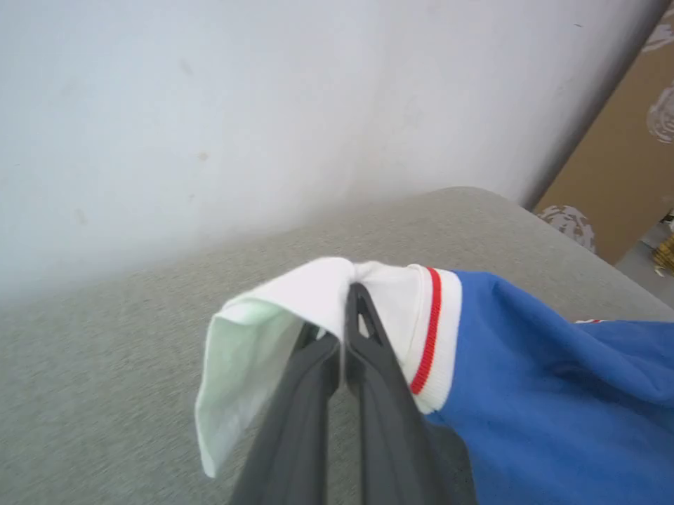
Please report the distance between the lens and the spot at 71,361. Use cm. Looks like 21.6 centimetres.
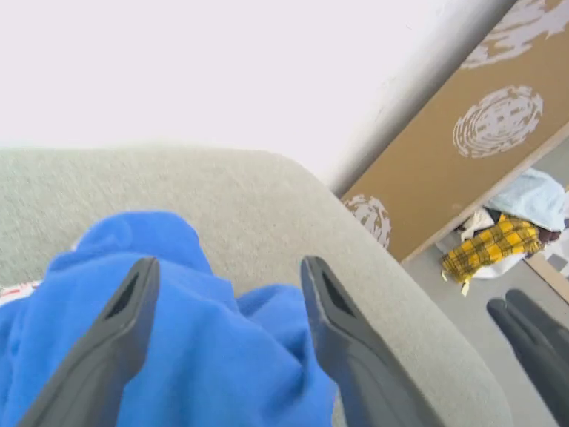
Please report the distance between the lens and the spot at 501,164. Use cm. Looks like 82.9 centimetres.
